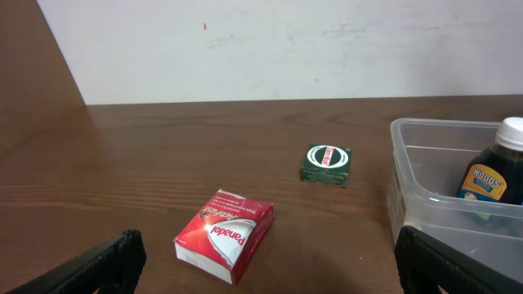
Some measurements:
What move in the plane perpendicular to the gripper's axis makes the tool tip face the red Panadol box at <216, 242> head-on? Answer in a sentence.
Lining the jaws up with the red Panadol box at <216, 242> requires a translation of 44 mm to the left and 120 mm down.

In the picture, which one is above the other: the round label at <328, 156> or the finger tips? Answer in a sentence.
The round label at <328, 156> appears above the finger tips in the picture.

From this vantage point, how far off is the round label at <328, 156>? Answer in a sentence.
The camera depth at the round label at <328, 156> is 369 mm.

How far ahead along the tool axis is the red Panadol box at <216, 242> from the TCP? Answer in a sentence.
For the fingertips to be even with the red Panadol box at <216, 242>, the arm must advance 116 mm.

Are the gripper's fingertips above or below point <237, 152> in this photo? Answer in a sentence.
The gripper's fingertips appear below point <237, 152> in the photo.

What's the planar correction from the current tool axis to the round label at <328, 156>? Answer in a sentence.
To line the gripper up with the round label at <328, 156> in its own frame, it should move 89 mm to the right and 101 mm down.

